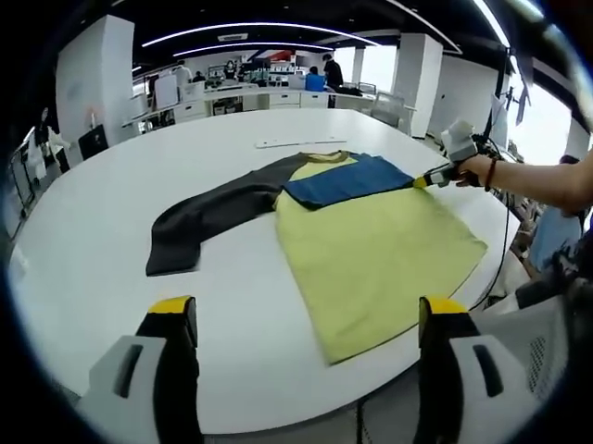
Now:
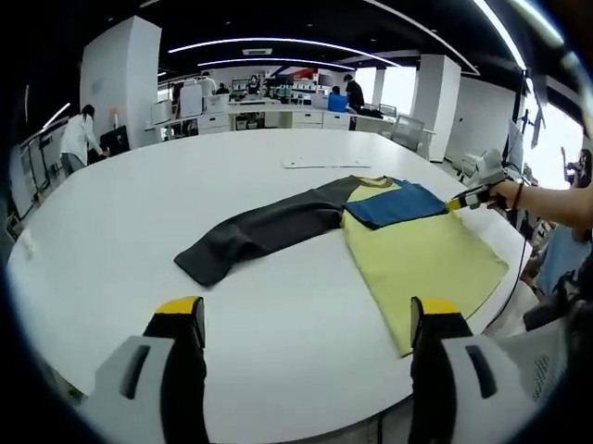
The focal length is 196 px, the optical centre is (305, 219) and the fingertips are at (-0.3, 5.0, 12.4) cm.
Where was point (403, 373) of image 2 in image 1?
[385, 358]
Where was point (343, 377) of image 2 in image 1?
[320, 365]
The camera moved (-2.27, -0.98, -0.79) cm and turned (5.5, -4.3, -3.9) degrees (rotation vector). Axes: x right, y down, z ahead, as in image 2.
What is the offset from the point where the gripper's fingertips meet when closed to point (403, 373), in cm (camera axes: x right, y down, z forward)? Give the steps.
Same point in image 1: (385, 358)
Lens distortion: too large to triangulate
Depth by eye ≈ 14.8 cm
Right of the camera ≈ 11.1 cm
Down from the camera ≈ 17.5 cm
From the fingertips = (right, down, depth) - fingertips = (11.1, 17.5, 14.8) - (-0.3, 5.0, 12.4) = (11.4, 12.5, 2.4) cm
Would the fingertips close on that exact spot? no
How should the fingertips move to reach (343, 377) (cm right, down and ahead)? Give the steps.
Same point in image 1: (320, 365)
Lens distortion: too large to triangulate
Depth by eye ≈ 15.3 cm
Right of the camera ≈ 4.0 cm
Down from the camera ≈ 16.8 cm
From the fingertips = (right, down, depth) - fingertips = (4.0, 16.8, 15.3) - (-0.3, 5.0, 12.4) = (4.3, 11.8, 2.9) cm
Would the fingertips close on that exact spot? no
